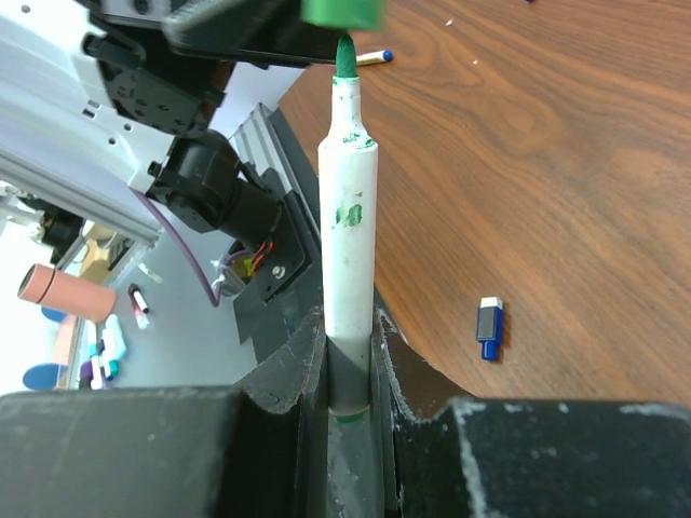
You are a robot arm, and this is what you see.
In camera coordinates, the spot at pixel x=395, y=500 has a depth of 7.0 cm.
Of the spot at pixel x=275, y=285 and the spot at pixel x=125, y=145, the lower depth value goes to the spot at pixel x=125, y=145.
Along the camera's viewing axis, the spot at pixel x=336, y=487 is 29.9 cm out.
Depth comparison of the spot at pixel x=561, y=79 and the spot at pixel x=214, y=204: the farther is the spot at pixel x=214, y=204.
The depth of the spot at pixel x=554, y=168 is 29.3 cm.
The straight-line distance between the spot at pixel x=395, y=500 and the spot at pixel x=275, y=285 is 38.1 cm.
